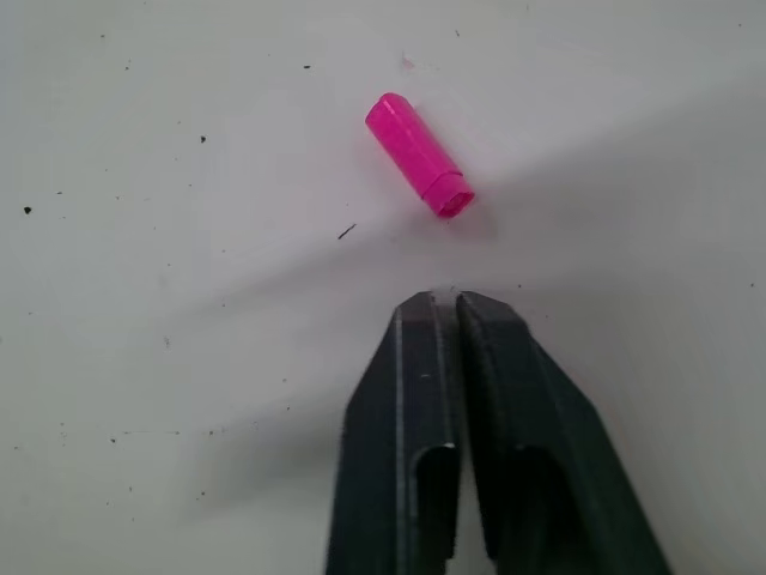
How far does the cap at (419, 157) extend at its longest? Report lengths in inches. about 1.2 inches
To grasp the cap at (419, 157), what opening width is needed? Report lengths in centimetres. about 1.1 centimetres
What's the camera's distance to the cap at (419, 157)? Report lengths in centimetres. about 10.4 centimetres
